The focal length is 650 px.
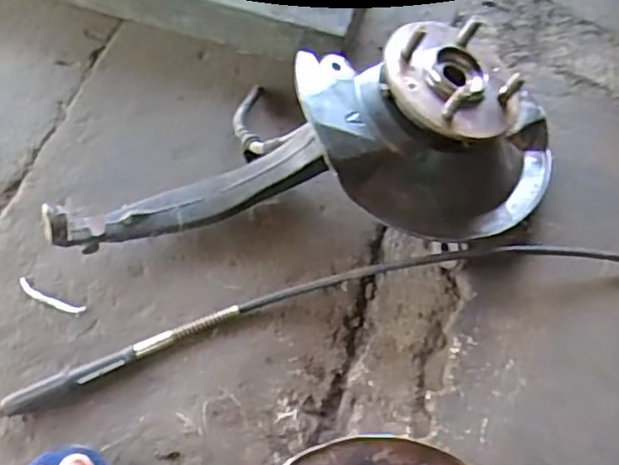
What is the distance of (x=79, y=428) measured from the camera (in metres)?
0.56

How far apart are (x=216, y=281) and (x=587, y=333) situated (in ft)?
1.18

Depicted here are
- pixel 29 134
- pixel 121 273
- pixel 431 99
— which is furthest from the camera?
pixel 29 134

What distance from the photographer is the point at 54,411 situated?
22.38 inches

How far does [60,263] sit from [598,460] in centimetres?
53.1

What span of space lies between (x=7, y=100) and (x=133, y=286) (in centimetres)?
27.4

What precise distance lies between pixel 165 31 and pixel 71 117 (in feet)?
0.52

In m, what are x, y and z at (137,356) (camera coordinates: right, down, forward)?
(-0.157, 0.113, 0.588)

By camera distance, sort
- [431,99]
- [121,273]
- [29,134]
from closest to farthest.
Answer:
[431,99], [121,273], [29,134]

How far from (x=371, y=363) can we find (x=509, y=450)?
141 mm

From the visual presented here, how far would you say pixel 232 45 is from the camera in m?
0.77

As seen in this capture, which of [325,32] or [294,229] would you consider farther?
[325,32]

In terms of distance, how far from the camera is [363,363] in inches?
23.80

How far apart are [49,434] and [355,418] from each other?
269 millimetres

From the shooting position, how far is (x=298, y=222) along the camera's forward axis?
66.5cm

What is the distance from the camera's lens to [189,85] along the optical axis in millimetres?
738

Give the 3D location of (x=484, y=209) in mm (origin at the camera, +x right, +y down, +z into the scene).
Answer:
(169, -22, 624)

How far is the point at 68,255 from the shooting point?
0.63 metres

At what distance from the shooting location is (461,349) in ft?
1.99

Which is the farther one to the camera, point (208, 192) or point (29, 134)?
point (29, 134)

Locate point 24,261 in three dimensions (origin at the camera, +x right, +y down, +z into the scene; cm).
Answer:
(-27.9, 2.9, 63.3)

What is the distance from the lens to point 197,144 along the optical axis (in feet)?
2.30

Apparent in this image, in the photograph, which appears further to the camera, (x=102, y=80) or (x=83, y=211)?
(x=102, y=80)
